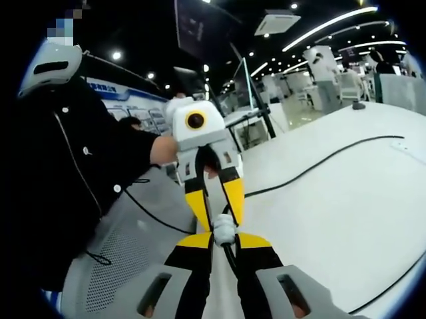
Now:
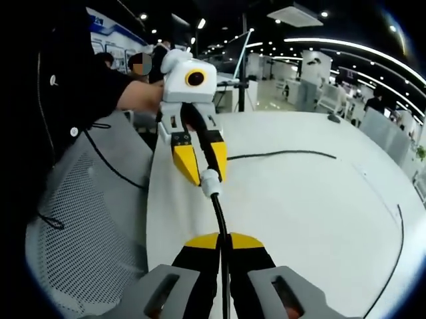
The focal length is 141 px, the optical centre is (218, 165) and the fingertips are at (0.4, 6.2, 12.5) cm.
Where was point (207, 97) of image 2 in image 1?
[216, 135]
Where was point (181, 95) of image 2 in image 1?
[191, 140]
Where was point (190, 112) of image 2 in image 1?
[208, 154]
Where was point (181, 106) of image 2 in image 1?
[197, 151]
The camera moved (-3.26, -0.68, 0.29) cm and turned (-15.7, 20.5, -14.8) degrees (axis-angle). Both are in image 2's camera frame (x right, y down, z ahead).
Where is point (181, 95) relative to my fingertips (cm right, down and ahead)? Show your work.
In image 1: (191, 140)
Lens distortion: too large to triangulate
Depth ~ 17.5 cm
Right of the camera ~ -5.2 cm
Down from the camera ~ -9.7 cm
From the fingertips = (right, down, depth) - fingertips = (-5.2, -9.7, 17.5) - (0.4, 6.2, 12.5) = (-5.6, -15.9, 5.0) cm
Would closing now pinch that exact spot? no
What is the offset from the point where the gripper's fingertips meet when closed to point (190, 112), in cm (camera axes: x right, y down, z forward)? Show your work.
In image 1: (208, 154)
Lens distortion: too large to triangulate
Depth ~ 20.4 cm
Right of the camera ~ -4.3 cm
Down from the camera ~ -8.1 cm
From the fingertips = (right, down, depth) - fingertips = (-4.3, -8.1, 20.4) - (0.4, 6.2, 12.5) = (-4.7, -14.3, 7.9) cm
Would closing now pinch that exact spot? no
